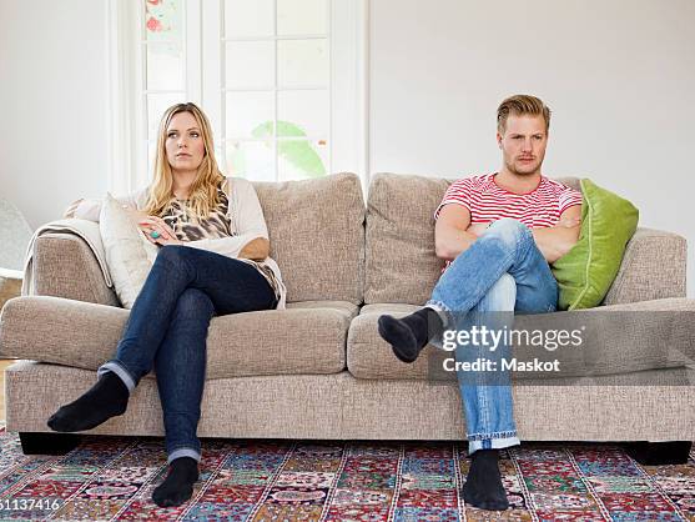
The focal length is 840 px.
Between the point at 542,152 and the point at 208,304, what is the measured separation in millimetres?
1158

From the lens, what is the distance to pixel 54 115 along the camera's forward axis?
4.61 metres

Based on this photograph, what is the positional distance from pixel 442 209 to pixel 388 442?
76cm

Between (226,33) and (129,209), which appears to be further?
(226,33)

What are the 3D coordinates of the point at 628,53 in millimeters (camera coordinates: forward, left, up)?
(4180, -1399, 1035)

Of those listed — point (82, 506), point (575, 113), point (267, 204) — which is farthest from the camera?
point (575, 113)

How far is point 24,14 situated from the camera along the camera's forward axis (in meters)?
4.59

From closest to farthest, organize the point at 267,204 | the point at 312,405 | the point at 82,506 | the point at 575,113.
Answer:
the point at 82,506, the point at 312,405, the point at 267,204, the point at 575,113

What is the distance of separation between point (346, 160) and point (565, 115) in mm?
1143

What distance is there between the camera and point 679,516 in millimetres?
1876

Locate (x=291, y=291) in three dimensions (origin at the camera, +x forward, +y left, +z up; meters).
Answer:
(3.01, 0.20, -0.11)

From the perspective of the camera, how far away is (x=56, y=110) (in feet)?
15.1

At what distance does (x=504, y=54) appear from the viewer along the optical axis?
4.24 m

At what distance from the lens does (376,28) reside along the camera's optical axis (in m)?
4.31

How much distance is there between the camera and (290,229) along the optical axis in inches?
120

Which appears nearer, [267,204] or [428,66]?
[267,204]

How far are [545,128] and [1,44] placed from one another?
326 centimetres

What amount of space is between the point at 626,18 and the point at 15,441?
3371 millimetres

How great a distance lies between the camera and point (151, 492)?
2073mm

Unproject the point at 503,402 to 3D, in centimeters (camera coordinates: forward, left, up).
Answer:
(211, -39, -35)

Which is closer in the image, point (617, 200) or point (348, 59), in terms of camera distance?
point (617, 200)

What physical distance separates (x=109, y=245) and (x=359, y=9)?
7.33 ft

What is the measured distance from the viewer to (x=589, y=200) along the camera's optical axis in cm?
253
